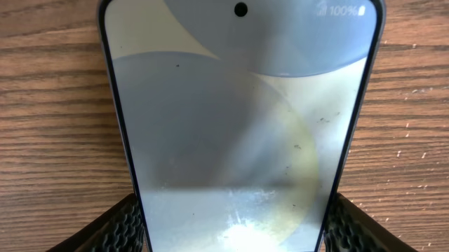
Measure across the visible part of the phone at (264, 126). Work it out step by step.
Real span ≈ 7.8 cm
Edge pixels: (120, 126), (354, 126)
Span in pixels = 354 − 120 = 234 px
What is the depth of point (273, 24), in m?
0.062
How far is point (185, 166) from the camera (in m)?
0.082
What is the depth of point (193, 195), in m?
0.087
